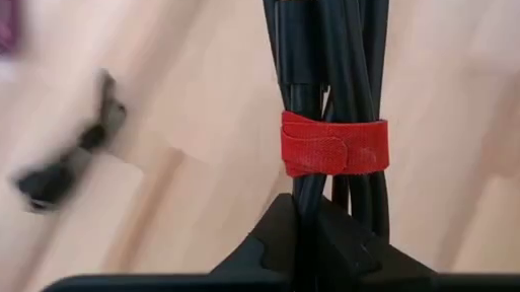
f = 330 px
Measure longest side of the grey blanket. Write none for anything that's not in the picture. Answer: none
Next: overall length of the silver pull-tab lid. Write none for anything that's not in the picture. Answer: none
